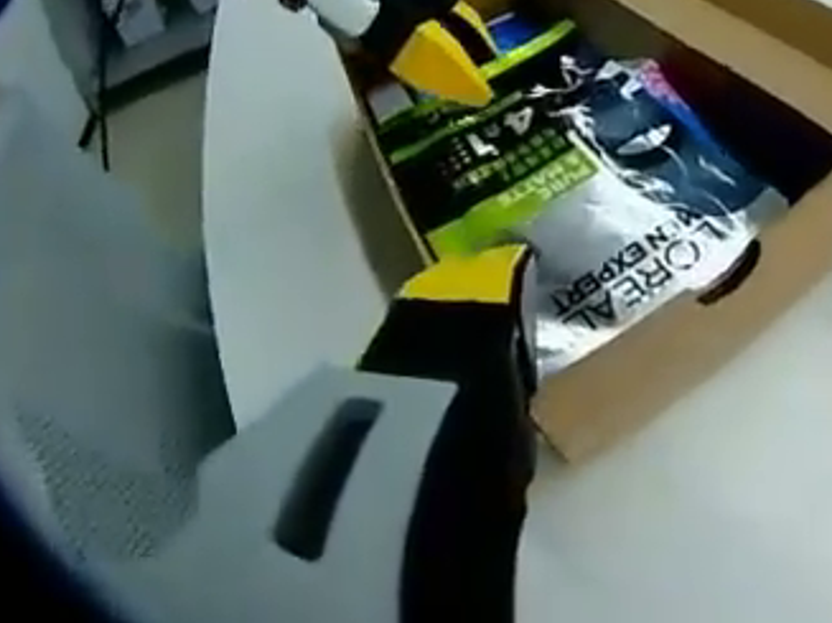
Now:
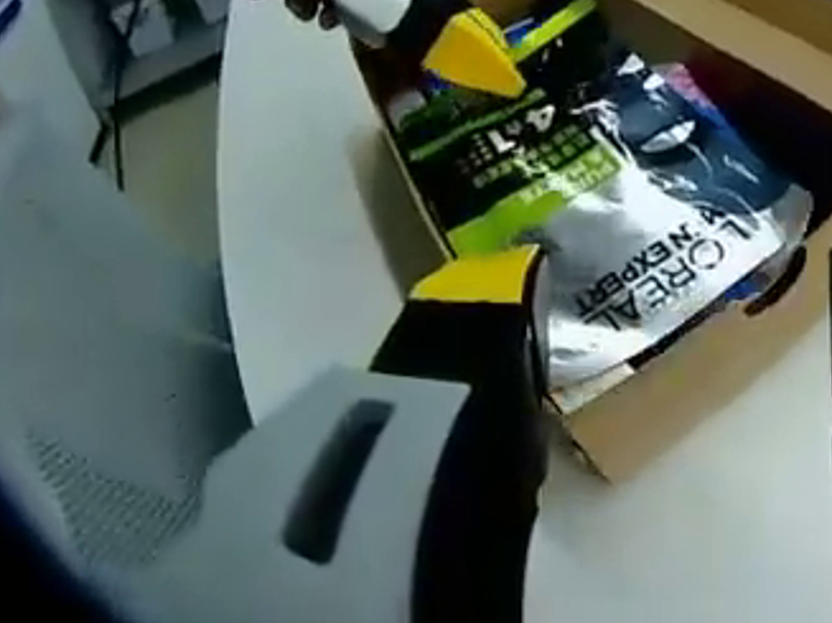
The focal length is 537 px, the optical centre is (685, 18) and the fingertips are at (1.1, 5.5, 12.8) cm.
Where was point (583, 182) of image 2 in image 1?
[561, 183]
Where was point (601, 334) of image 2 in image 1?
[579, 333]
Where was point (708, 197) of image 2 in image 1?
[684, 198]
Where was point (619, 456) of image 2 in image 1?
[580, 441]
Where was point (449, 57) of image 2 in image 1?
[416, 65]
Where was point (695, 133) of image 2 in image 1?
[671, 136]
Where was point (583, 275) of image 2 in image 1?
[561, 276]
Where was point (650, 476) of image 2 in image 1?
[611, 461]
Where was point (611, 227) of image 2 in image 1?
[589, 229]
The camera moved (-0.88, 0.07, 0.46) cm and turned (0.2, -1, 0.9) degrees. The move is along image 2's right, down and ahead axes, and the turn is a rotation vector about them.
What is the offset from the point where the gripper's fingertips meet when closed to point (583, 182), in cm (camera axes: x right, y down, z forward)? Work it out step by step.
In image 1: (561, 183)
Lens distortion: too large to triangulate
Depth ≈ 19.9 cm
Right of the camera ≈ -3.9 cm
Down from the camera ≈ 6.3 cm
From the fingertips = (right, down, depth) - fingertips = (-3.9, 6.3, 19.9) - (1.1, 5.5, 12.8) = (-5.0, 0.8, 7.1) cm
Between the fingers? no
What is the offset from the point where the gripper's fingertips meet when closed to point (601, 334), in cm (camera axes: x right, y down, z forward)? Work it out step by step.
In image 1: (579, 333)
Lens distortion: too large to triangulate
Depth ≈ 14.8 cm
Right of the camera ≈ -2.7 cm
Down from the camera ≈ 10.0 cm
From the fingertips = (right, down, depth) - fingertips = (-2.7, 10.0, 14.8) - (1.1, 5.5, 12.8) = (-3.8, 4.5, 2.0) cm
Between the fingers? no
